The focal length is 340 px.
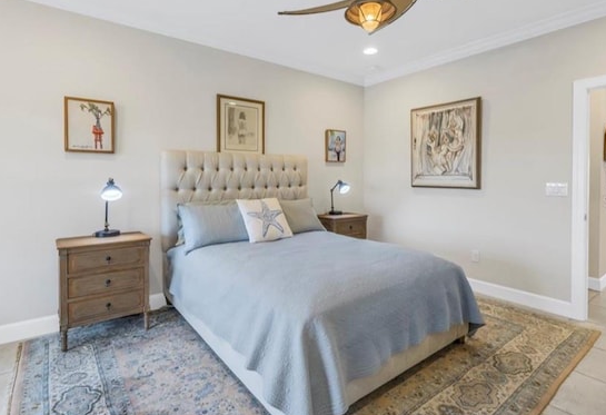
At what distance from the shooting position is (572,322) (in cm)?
290

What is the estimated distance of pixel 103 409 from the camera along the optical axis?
6.15 feet

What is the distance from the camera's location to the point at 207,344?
258 centimetres

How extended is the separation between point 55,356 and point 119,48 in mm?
2485

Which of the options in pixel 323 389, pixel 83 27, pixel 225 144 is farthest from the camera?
pixel 225 144

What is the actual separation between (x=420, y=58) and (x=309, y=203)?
2.14 meters

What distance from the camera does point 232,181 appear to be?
3553 millimetres

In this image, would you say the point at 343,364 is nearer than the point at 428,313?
Yes

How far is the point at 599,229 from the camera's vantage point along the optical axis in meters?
3.68

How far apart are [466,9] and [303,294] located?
106 inches

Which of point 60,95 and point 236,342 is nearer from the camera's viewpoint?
point 236,342

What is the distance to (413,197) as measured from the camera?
425cm

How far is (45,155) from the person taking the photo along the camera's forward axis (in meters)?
2.70

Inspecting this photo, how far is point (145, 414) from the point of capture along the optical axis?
1843 mm

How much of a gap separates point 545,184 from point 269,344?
2.93 meters

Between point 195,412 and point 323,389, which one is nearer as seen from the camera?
point 323,389

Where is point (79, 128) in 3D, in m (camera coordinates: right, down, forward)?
(-1.83, -0.65, 2.81)

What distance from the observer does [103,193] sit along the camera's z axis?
8.83 ft

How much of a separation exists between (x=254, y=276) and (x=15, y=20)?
2.64m

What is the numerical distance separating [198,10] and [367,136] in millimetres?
2760

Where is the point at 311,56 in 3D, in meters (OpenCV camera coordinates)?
(0.11, -1.75, 3.88)

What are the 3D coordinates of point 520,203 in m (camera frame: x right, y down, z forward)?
(2.12, -0.05, 3.26)

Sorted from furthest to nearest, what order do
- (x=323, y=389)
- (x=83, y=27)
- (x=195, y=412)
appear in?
1. (x=83, y=27)
2. (x=195, y=412)
3. (x=323, y=389)
